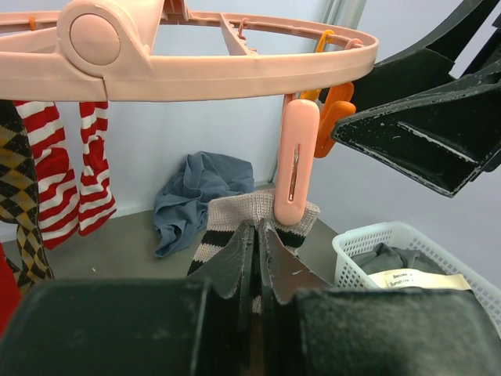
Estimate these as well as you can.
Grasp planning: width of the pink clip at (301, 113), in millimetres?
Probably around 15 millimetres.

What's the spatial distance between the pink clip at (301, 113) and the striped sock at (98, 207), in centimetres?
Straight line: 41.7 centimetres.

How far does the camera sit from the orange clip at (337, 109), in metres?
I'd say 0.171 metres.

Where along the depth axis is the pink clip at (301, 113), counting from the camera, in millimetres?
130 millimetres from the camera.

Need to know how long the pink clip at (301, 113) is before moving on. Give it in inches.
It comes to about 2.3 inches.

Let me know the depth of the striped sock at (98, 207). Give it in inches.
That's 17.9 inches.

